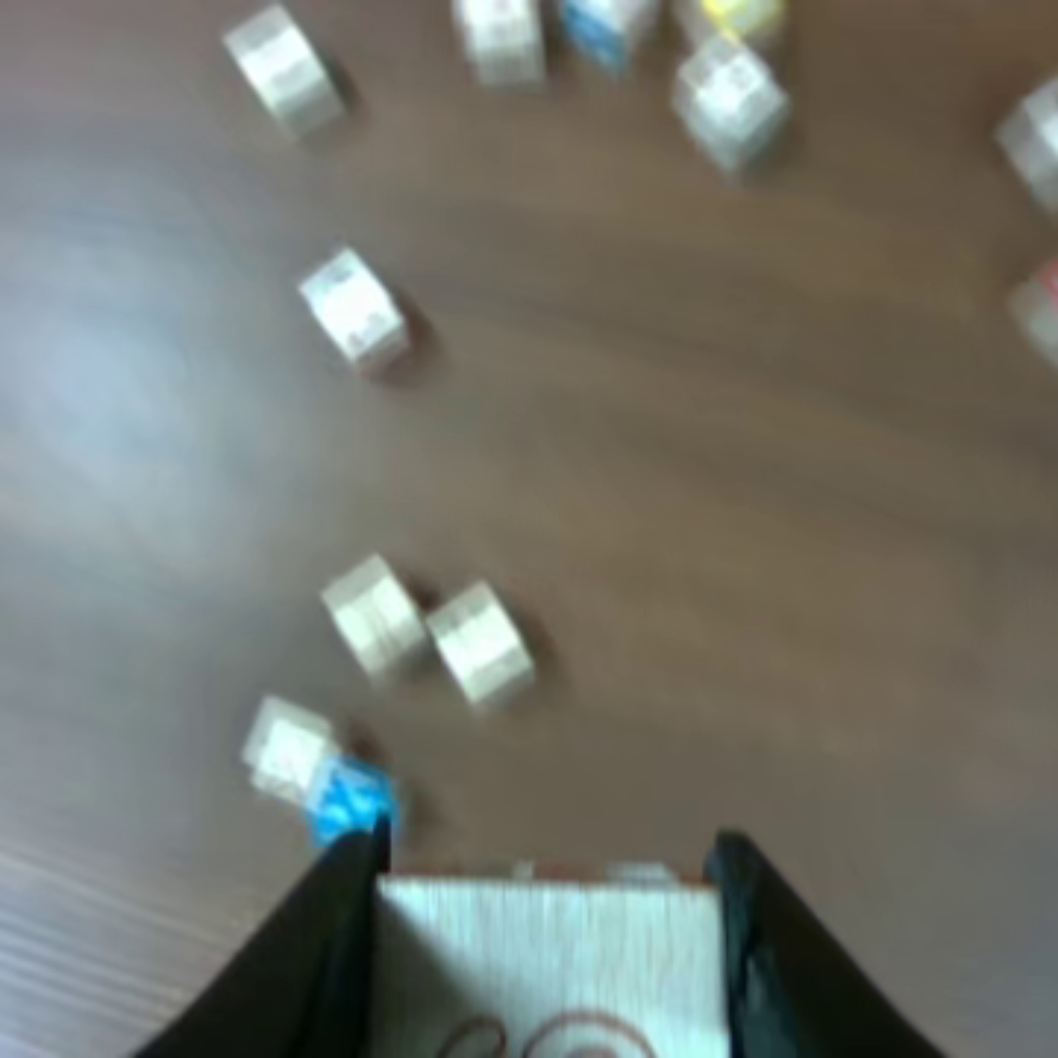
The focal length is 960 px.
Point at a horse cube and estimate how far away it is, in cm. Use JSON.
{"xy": [360, 312], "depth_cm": 40.6}
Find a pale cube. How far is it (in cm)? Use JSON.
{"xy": [371, 603], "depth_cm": 39.3}
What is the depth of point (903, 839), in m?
0.404
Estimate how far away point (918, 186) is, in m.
0.434
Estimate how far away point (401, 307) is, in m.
0.437
